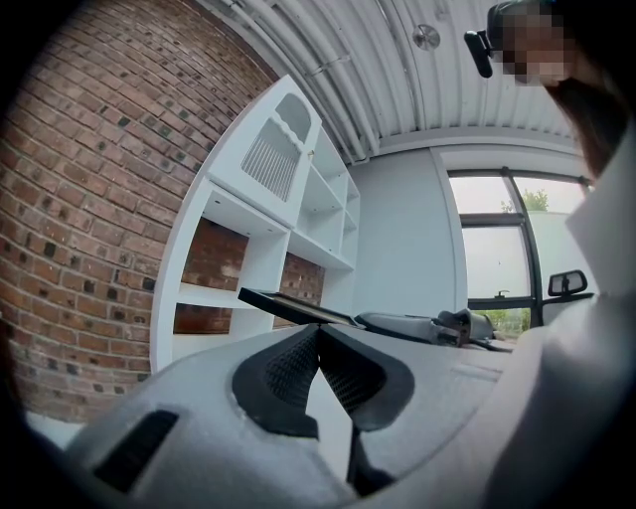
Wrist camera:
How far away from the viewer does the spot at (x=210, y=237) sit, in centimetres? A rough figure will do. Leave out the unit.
52
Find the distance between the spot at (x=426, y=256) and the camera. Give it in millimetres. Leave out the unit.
1085
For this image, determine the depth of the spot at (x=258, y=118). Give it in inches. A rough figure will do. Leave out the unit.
13
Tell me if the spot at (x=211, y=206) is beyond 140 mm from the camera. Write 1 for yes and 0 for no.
1
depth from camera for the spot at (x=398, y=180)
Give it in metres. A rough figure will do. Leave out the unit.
1.38
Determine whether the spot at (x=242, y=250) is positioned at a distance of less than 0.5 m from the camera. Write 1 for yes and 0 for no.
0
